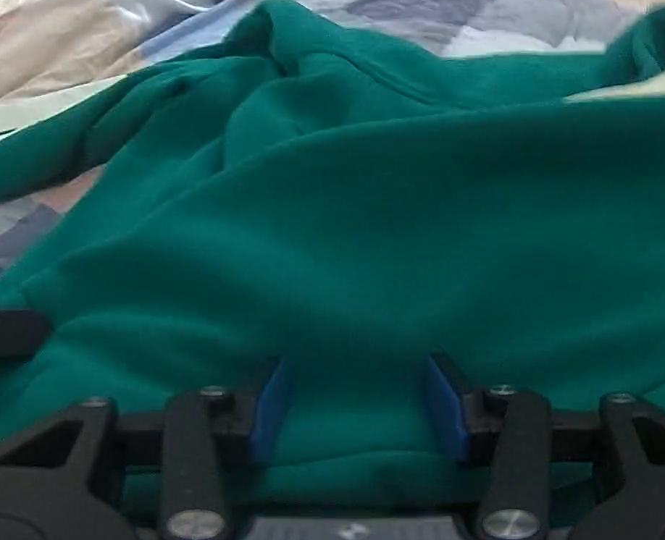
**Question:** How much distance separates the camera from point (591,279)? Reply in plain English.
**Answer:** Approximately 131 mm.

**Question:** How far from the camera would you say point (587,323) is? Reply in plain English.
**Answer:** 127 mm.

**Question:** the depth at point (495,202)? Reply in plain English.
**Answer:** Point (495,202) sits about 145 mm away.

